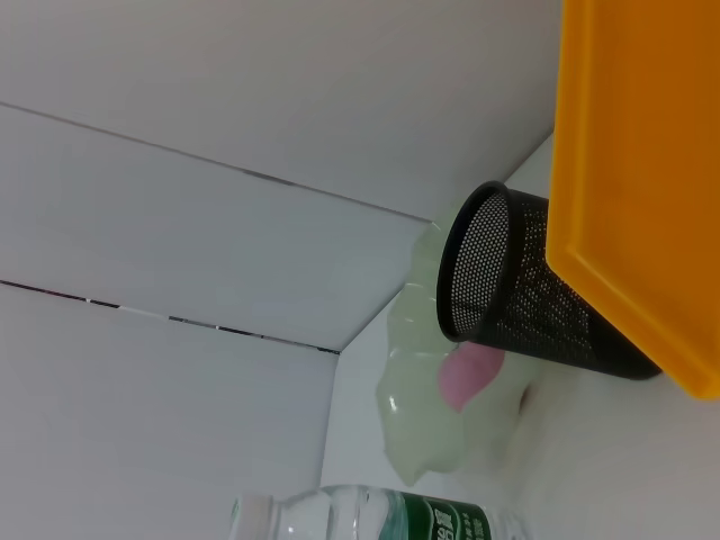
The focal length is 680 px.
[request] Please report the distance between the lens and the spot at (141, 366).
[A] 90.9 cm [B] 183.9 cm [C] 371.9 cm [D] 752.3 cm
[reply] [A] 90.9 cm
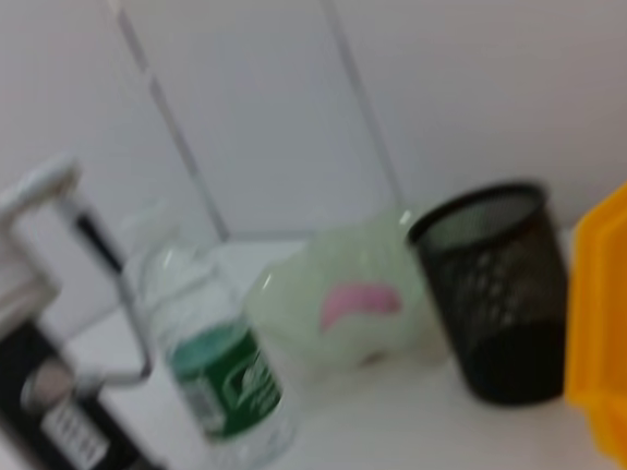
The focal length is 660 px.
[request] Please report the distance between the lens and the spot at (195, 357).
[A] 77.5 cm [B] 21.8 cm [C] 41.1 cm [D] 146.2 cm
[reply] [C] 41.1 cm
